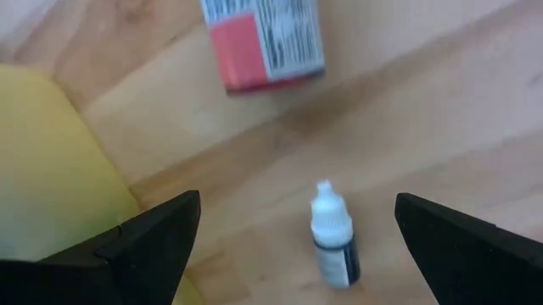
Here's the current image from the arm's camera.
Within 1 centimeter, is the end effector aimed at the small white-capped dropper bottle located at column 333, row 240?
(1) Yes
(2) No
2
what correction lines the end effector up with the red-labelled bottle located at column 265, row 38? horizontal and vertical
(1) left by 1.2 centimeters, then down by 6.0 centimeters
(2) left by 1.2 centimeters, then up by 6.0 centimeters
2
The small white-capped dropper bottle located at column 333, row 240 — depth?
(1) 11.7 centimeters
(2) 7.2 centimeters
1
